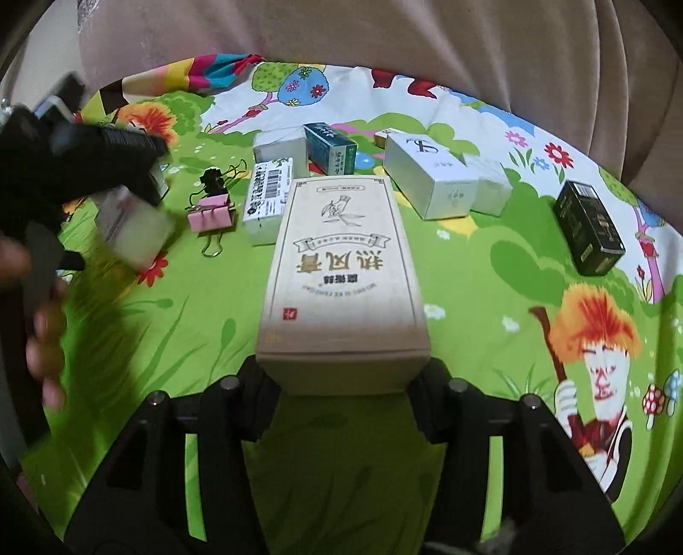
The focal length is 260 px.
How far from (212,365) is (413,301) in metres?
0.103

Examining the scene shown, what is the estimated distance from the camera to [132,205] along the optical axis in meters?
0.126

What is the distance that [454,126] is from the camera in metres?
0.264

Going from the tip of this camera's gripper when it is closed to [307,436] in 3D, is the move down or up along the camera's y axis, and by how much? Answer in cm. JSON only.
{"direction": "down", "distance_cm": 3.7}

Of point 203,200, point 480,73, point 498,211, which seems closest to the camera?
point 203,200

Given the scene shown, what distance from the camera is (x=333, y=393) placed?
10.0 centimetres

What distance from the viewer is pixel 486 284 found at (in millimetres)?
150

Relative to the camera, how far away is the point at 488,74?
225mm

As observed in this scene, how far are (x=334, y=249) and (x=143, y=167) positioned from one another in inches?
5.15

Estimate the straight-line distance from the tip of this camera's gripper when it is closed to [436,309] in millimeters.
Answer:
53

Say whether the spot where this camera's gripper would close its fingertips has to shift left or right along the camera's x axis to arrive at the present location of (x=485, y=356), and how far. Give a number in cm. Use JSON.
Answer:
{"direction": "right", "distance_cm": 7.3}

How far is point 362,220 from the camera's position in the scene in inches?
4.10

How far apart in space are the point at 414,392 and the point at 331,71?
0.434 m

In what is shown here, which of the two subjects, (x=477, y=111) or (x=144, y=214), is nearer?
(x=144, y=214)

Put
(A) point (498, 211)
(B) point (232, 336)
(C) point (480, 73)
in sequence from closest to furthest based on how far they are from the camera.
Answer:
(B) point (232, 336)
(A) point (498, 211)
(C) point (480, 73)

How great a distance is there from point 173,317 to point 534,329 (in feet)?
0.720

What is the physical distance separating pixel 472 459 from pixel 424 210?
0.163m

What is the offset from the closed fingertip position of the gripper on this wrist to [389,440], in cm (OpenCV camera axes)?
(1.8, 3.9, -3.4)

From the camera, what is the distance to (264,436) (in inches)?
3.74

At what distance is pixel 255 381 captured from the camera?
0.080 m

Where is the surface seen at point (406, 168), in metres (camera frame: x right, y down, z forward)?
(0.048, -0.077, 0.190)

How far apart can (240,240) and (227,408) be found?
0.420 feet

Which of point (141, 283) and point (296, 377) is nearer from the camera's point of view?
point (296, 377)

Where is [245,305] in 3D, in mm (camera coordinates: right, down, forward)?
(-56, 21, 139)

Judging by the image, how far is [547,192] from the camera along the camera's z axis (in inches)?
8.26

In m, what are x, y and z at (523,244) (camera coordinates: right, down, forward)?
(0.142, -0.018, 0.174)

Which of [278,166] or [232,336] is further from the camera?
[278,166]
